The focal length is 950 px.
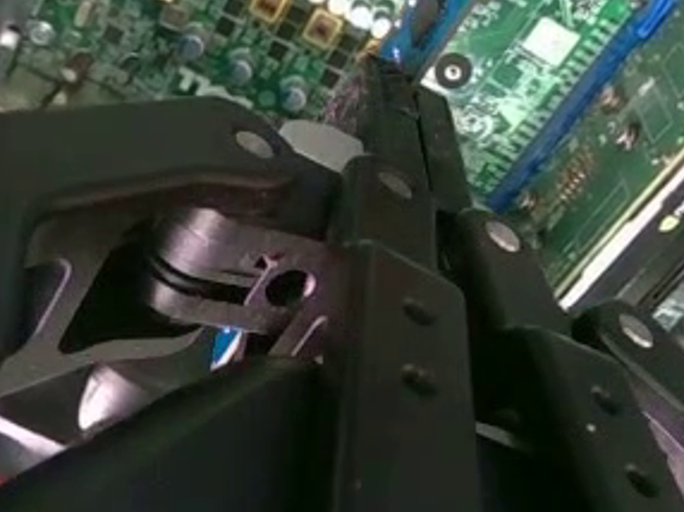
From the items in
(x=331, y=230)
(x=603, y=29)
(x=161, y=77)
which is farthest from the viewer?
(x=161, y=77)

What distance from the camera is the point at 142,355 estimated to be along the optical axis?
12.0cm

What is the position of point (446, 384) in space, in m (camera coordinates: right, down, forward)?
(0.009, 0.011, 0.087)

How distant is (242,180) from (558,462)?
4.6cm

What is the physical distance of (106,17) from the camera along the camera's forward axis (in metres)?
0.29

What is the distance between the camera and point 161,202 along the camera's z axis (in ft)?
0.33

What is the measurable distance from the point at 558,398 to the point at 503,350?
0.49 inches

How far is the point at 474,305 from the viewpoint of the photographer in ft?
0.38

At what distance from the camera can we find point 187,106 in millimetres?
112

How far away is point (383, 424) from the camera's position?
3.07 inches

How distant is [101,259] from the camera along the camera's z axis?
0.10m

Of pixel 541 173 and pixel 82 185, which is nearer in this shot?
pixel 82 185

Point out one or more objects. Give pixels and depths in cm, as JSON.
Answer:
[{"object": "green board", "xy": [565, 49], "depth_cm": 28.3}]

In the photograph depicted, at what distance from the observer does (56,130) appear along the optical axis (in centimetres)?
9.6

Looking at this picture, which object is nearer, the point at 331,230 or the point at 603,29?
the point at 331,230

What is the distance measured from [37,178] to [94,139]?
0.01 metres

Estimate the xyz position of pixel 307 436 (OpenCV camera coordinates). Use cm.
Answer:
(-0.3, 1.5, 8.2)
